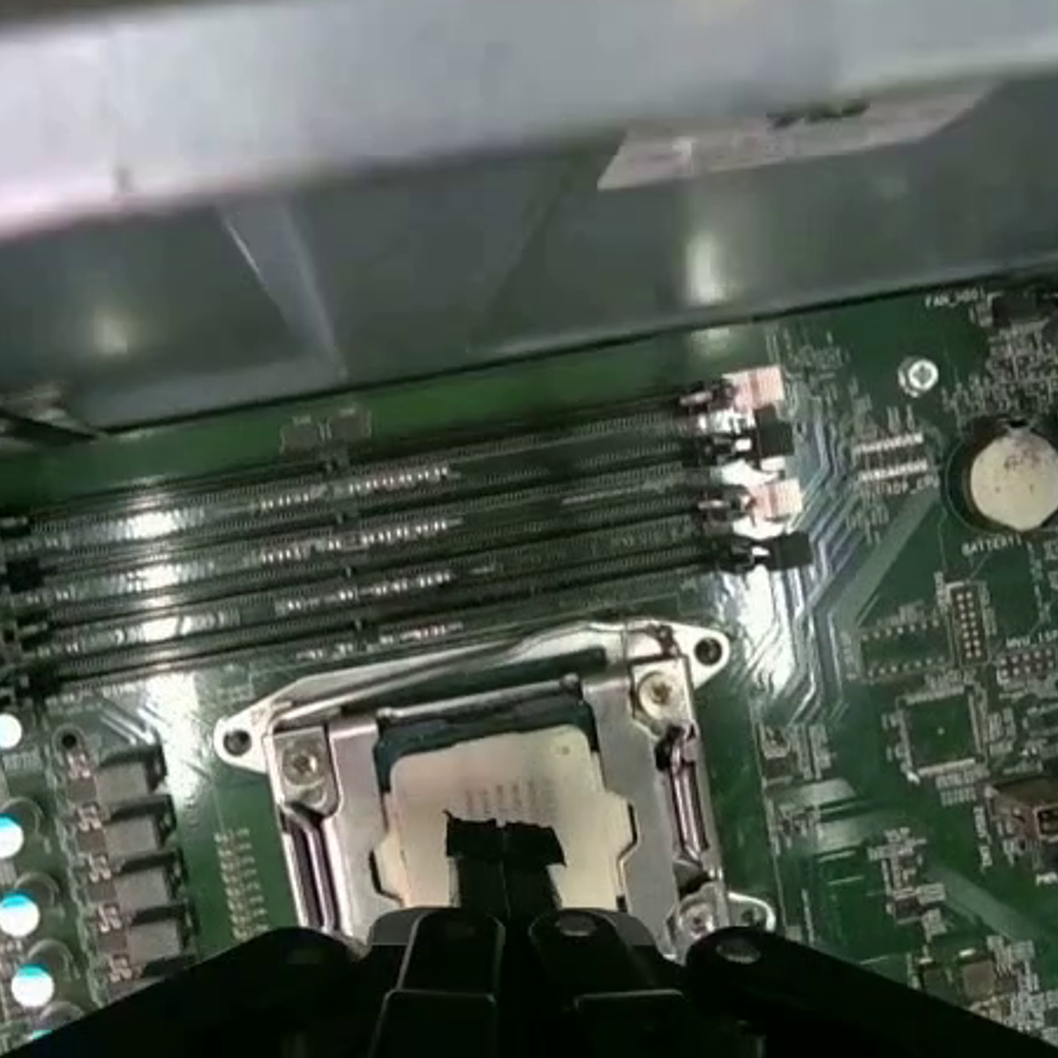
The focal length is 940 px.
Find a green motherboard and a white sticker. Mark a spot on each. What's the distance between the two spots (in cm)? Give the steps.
Green motherboard: at (946, 734), depth ≈ 19.2 cm
White sticker: at (852, 128), depth ≈ 7.5 cm
Offset across the image ≈ 10.6 cm
Depth offset = 19.2 − 7.5 = 11.7 cm
Straight-line distance = √(offset across the image² + depth offset²) = √(10.6² + 11.7²) = 15.8 cm
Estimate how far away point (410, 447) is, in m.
0.182
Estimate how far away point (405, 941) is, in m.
0.109
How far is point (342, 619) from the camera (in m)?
0.183
